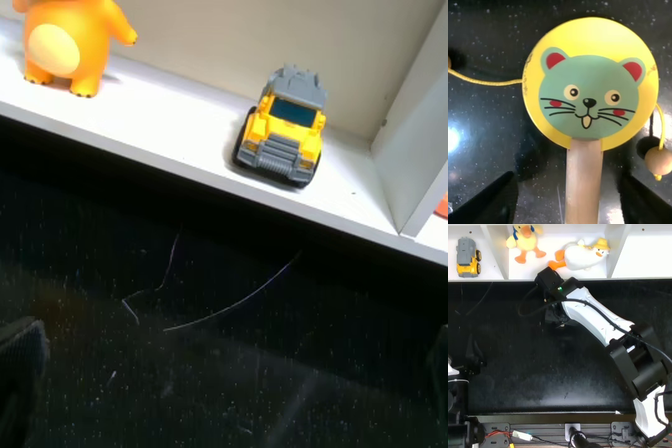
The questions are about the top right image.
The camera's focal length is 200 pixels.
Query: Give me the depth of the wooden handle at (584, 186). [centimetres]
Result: 7.2
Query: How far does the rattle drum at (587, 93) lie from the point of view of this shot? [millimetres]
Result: 69
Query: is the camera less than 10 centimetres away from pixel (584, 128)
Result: Yes
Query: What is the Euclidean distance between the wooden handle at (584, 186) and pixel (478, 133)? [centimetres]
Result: 5.3
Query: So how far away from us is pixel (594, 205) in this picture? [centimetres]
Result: 7.4
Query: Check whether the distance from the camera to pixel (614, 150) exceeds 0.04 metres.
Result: Yes
